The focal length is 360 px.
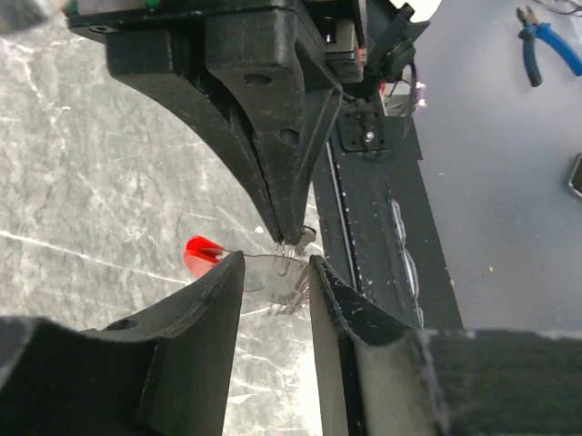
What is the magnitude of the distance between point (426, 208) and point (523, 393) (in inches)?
18.01

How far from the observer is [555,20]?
62.8cm

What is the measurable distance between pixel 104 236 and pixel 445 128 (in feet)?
1.511

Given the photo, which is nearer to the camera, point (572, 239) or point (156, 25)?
point (156, 25)

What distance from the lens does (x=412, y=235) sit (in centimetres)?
44.3

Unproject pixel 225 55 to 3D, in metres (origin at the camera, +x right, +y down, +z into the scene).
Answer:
(-0.015, -0.038, 0.082)

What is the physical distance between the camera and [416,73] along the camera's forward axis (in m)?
0.509

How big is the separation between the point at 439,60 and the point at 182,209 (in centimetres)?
44.2

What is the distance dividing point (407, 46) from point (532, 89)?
333mm

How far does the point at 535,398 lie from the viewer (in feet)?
0.097

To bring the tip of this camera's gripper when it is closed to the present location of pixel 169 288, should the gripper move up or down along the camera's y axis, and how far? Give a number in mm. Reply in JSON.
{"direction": "down", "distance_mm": 54}

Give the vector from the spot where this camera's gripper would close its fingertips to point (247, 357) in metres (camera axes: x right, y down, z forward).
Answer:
(-0.038, 0.125, 0.220)

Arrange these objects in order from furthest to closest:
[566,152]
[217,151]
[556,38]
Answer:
[556,38] → [566,152] → [217,151]

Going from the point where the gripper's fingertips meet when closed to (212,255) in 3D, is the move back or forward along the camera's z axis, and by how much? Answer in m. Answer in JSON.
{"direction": "forward", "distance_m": 0.073}

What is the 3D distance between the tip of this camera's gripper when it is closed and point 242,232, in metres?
0.261

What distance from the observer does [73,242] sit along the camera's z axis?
36.8 centimetres

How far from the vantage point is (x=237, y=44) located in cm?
8.1

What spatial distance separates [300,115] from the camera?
0.353 ft

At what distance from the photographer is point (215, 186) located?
415mm

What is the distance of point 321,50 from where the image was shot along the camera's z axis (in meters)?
0.114

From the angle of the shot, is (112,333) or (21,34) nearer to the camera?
(112,333)

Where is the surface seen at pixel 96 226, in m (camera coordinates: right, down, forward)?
(-0.205, 0.007, 0.377)

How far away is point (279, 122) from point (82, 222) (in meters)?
0.343

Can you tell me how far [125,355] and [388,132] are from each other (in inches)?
18.64

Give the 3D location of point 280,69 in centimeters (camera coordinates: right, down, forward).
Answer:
(-0.2, -3.5, 8.2)

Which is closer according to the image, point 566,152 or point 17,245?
point 17,245

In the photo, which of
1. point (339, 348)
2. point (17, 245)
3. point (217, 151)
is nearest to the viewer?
point (339, 348)
